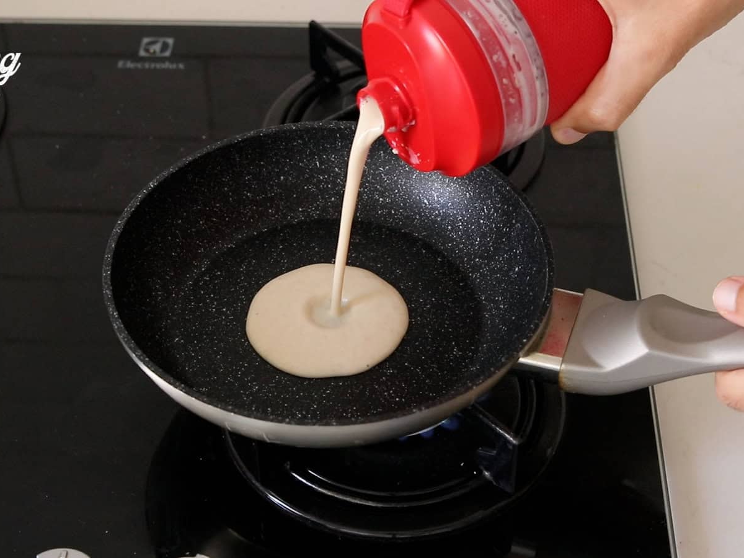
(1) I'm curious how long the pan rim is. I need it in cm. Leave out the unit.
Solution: 21.9
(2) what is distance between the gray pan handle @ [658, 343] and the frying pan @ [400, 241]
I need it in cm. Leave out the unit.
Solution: 24.9
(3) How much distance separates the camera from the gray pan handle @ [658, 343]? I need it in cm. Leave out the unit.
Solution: 68.0
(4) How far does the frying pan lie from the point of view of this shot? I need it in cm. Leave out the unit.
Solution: 89.1
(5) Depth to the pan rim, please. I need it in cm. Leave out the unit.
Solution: 66.2
